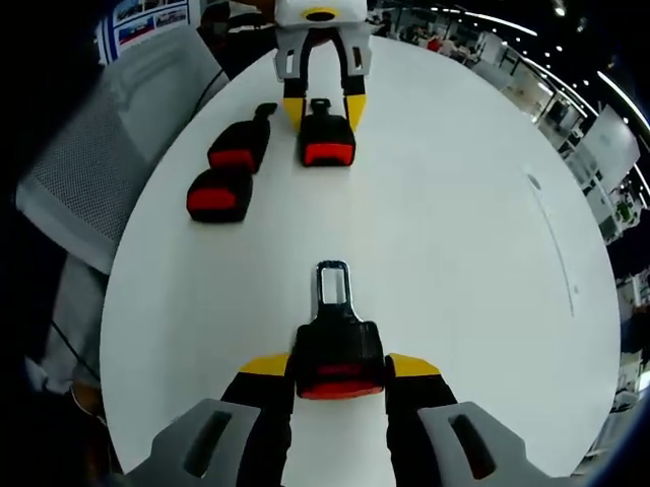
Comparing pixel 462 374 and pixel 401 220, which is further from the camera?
pixel 401 220

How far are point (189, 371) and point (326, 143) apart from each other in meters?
0.222

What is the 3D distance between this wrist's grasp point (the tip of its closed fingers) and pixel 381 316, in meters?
0.041

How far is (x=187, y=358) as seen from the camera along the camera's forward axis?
4.65 inches

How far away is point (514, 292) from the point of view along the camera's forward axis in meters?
0.164

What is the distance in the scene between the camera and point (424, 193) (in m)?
0.202

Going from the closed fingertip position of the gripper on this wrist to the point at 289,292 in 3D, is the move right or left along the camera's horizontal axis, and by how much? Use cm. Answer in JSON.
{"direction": "left", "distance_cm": 3.4}

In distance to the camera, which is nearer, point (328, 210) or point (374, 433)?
point (374, 433)

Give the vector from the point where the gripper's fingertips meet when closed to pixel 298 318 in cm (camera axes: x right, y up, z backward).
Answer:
(-2.7, 1.5, -1.6)

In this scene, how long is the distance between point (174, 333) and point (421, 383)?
16.8cm

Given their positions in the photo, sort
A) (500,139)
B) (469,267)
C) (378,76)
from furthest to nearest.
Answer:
(378,76)
(500,139)
(469,267)

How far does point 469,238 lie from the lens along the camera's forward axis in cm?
18.4

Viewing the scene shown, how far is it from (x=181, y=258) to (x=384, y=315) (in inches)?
6.73

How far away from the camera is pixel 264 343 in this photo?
0.432ft

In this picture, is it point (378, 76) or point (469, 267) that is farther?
point (378, 76)

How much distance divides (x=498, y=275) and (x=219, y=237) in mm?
265

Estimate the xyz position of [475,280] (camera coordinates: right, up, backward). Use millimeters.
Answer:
(133, -27, -166)

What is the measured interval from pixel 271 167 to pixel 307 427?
8.91 inches

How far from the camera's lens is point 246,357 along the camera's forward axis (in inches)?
4.96

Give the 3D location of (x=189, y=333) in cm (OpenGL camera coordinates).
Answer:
(-10.7, -6.2, -12.7)

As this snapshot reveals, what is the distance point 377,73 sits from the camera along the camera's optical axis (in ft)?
1.220

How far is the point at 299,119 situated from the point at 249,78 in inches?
11.17

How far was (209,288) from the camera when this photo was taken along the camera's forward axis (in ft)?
0.470

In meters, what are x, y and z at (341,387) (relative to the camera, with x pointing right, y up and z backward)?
(0.005, -0.073, -0.099)

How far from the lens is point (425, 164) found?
0.224 m

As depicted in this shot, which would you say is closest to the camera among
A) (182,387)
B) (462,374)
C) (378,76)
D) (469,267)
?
(182,387)

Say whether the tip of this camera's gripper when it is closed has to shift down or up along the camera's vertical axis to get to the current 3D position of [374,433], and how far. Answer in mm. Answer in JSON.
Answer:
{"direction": "down", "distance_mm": 67}
